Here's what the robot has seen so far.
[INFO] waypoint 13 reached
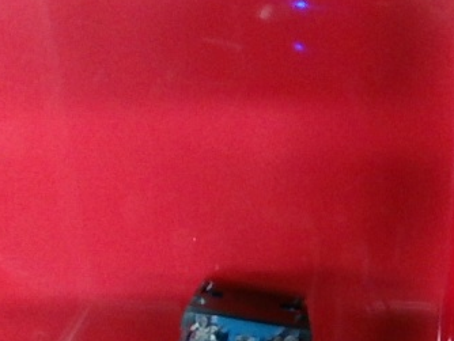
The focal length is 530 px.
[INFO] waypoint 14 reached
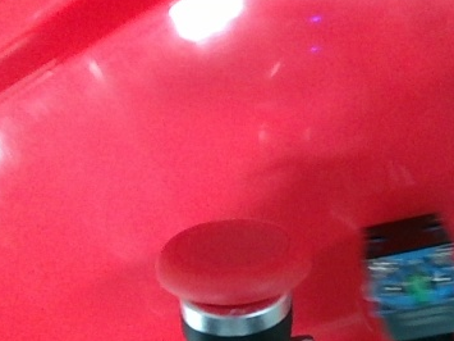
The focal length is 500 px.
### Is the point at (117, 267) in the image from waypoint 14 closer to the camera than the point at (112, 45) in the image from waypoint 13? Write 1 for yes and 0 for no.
0

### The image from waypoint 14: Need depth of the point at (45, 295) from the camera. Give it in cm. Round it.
24

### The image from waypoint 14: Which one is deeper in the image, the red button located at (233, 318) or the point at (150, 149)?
point at (150, 149)

